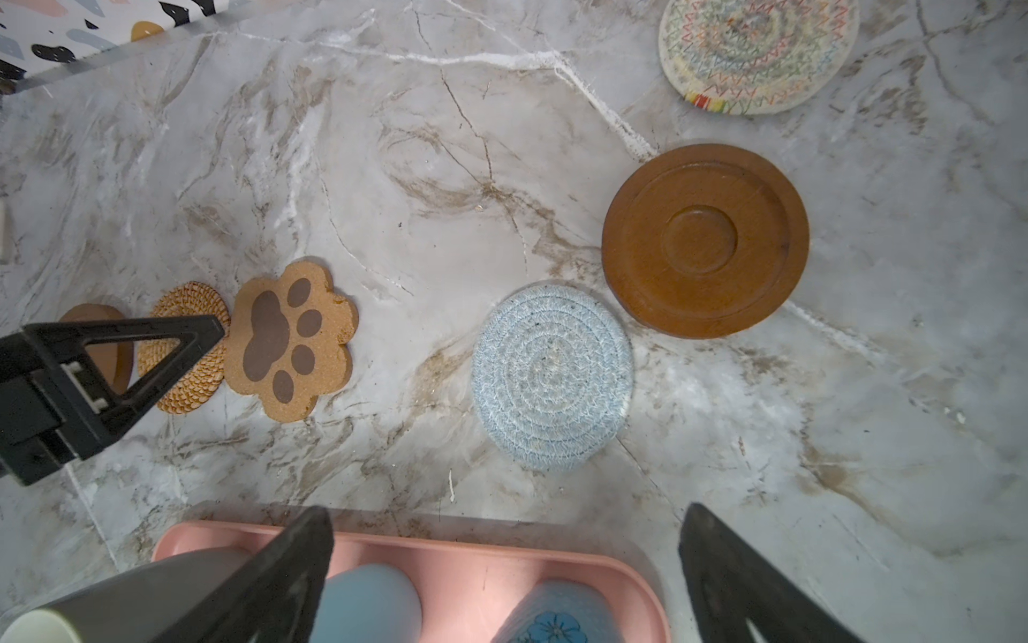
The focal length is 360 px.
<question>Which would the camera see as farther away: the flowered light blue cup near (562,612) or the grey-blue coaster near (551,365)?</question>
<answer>the grey-blue coaster</answer>
